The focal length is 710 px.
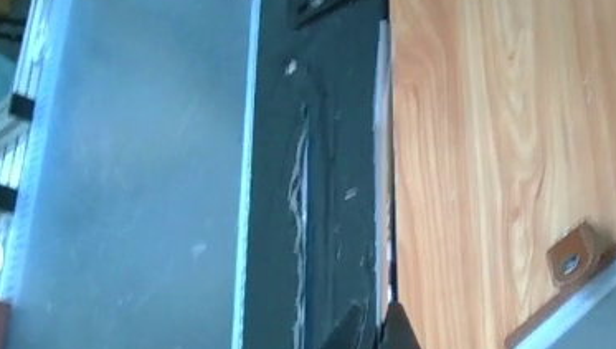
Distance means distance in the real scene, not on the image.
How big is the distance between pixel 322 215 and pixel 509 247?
135 mm

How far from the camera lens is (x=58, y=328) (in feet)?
2.057

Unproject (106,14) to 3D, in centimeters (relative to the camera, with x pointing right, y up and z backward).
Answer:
(-20.4, 16.4, -78.2)

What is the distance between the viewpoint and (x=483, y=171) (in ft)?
1.152

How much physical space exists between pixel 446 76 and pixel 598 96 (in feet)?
0.318

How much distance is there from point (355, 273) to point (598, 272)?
0.153 m

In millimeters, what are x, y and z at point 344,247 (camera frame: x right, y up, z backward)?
(22, -42, -406)

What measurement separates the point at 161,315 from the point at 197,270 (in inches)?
1.80

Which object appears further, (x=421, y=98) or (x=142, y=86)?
(x=142, y=86)

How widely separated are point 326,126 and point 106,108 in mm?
319

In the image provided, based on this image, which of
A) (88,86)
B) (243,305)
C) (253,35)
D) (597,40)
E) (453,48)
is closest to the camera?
(597,40)

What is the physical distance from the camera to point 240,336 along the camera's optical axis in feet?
1.459

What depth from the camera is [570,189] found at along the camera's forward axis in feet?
1.016

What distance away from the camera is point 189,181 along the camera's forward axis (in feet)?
1.802

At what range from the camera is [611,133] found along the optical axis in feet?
0.996

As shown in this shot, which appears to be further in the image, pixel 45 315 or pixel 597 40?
pixel 45 315

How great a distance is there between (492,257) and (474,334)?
0.124ft

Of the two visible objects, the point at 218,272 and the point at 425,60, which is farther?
the point at 218,272

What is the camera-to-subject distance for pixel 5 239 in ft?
2.546

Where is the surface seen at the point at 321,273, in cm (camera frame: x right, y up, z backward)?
(0.9, -5.7, -41.1)

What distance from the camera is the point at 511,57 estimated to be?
14.25 inches

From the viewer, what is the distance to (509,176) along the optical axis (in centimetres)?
33.7

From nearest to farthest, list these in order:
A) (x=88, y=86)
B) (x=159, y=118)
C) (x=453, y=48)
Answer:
(x=453, y=48)
(x=159, y=118)
(x=88, y=86)
